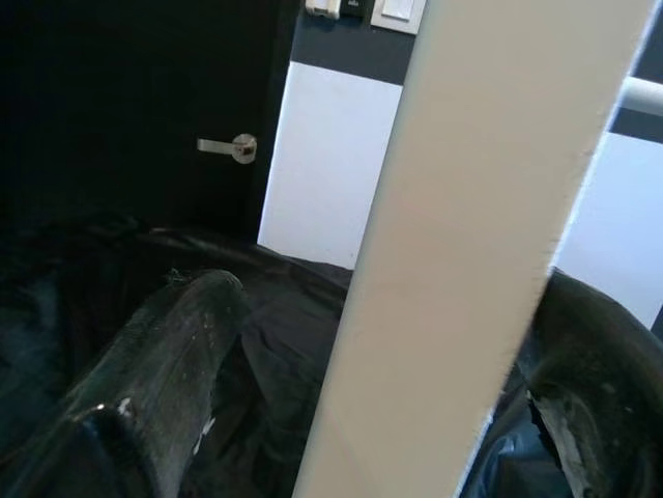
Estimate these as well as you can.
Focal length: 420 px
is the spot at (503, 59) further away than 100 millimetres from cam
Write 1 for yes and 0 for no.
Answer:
0
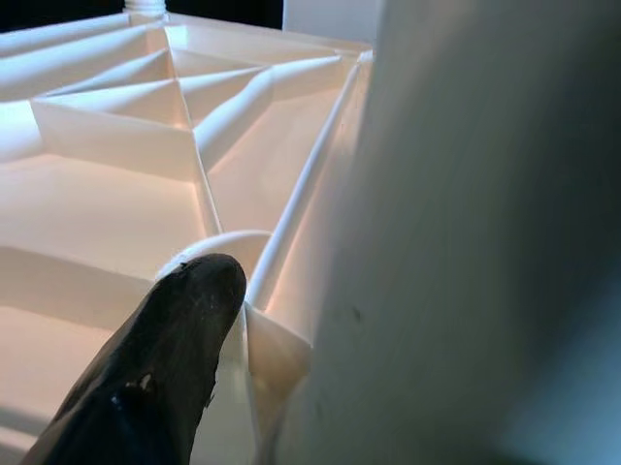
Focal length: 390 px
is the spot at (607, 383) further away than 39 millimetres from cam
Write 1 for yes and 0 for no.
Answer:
1
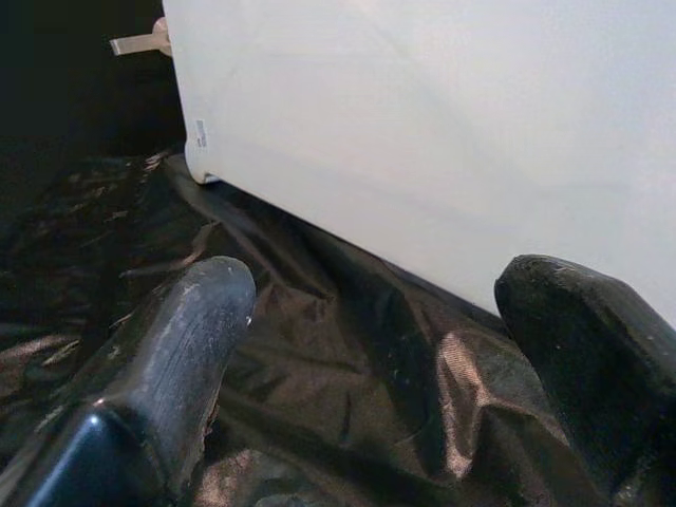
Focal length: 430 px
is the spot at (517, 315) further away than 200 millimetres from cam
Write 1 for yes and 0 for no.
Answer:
0
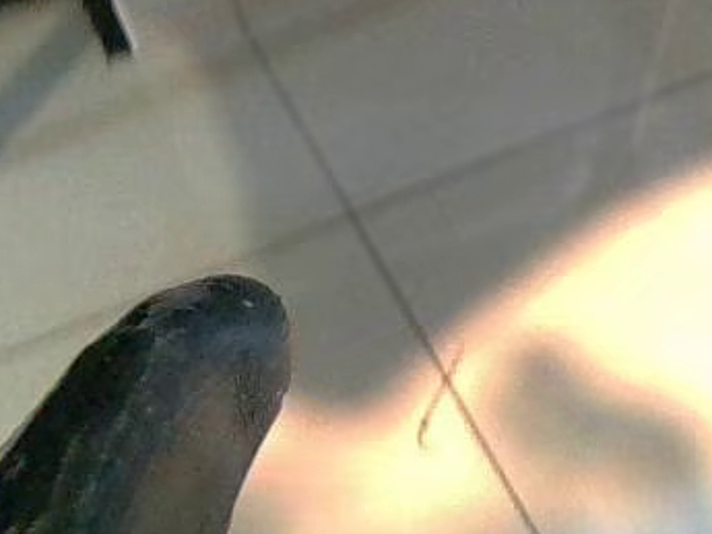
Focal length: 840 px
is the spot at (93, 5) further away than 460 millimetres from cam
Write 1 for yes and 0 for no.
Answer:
1
